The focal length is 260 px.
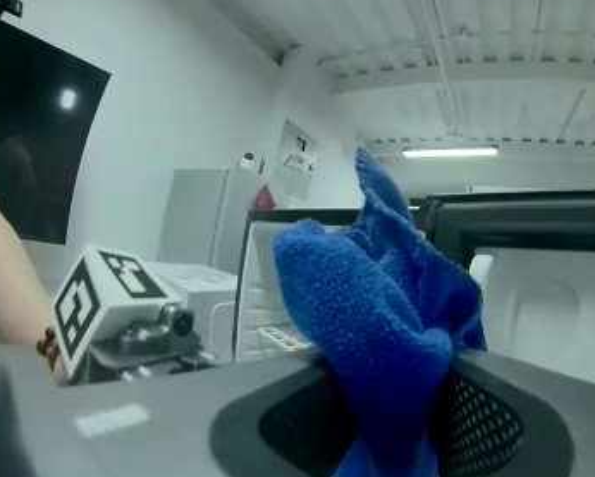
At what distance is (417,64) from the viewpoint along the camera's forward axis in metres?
1.868

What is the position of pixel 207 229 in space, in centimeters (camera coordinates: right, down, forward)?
(-46.7, -4.0, 141.0)

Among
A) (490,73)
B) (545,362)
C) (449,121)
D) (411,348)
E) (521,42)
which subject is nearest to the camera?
(411,348)

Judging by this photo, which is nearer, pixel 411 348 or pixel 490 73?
pixel 411 348

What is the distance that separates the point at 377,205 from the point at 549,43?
2.387 metres

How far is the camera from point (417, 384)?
0.239ft

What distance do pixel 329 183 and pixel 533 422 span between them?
9.011 ft

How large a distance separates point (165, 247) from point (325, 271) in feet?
5.577

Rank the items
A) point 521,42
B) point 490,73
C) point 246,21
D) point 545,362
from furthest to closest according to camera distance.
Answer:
point 246,21
point 490,73
point 521,42
point 545,362

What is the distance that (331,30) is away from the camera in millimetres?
1800

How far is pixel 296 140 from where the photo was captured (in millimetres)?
2249

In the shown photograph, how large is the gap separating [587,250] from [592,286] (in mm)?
21

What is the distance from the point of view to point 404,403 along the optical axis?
2.95 inches

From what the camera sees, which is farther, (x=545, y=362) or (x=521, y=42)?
(x=521, y=42)

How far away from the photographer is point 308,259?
0.086 m

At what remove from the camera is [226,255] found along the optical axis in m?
1.405

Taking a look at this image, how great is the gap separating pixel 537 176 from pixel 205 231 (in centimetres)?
364.2

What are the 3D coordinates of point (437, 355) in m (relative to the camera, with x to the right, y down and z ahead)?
(0.043, 0.040, 0.073)

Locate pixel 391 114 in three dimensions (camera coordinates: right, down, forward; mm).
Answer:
(1052, -1508, 2784)

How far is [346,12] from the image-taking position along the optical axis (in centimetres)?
156.6

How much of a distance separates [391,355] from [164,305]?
198mm

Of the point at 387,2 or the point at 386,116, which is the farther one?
the point at 386,116

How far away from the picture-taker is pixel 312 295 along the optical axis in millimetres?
84
